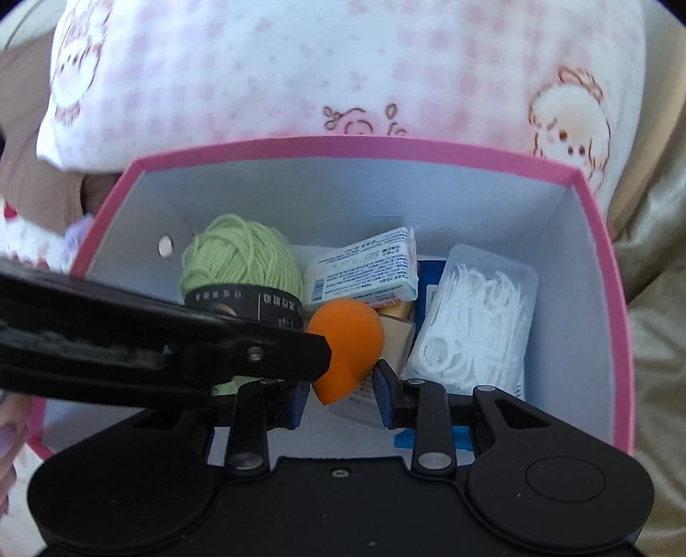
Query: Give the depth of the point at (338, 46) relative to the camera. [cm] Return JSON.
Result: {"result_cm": 18.4}
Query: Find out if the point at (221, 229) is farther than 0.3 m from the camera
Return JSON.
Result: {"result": false}
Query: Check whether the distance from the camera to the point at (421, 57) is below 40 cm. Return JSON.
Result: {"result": true}
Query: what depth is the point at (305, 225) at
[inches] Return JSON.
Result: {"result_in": 8.9}
